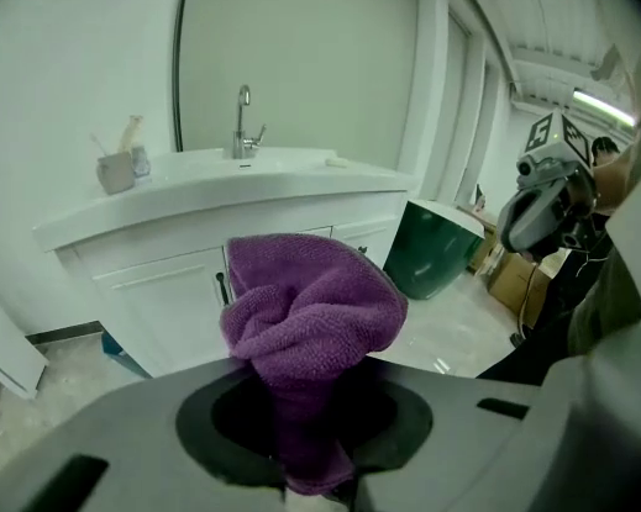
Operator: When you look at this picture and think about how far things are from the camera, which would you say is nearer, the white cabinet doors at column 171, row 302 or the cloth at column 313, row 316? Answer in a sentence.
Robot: Out of the white cabinet doors at column 171, row 302 and the cloth at column 313, row 316, closest to the camera is the cloth.
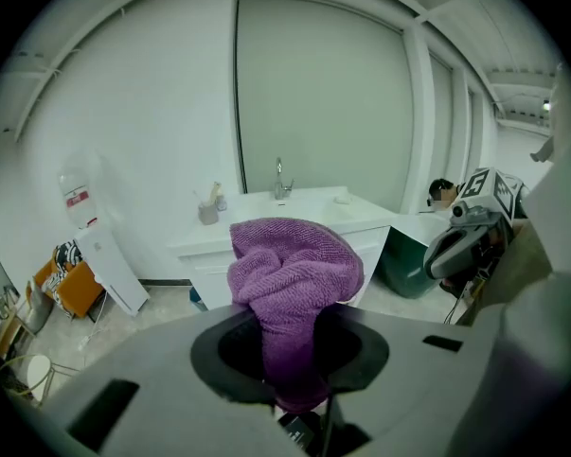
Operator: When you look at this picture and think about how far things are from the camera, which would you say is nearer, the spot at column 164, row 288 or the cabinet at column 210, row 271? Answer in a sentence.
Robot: Out of the spot at column 164, row 288 and the cabinet at column 210, row 271, closest to the camera is the cabinet at column 210, row 271.
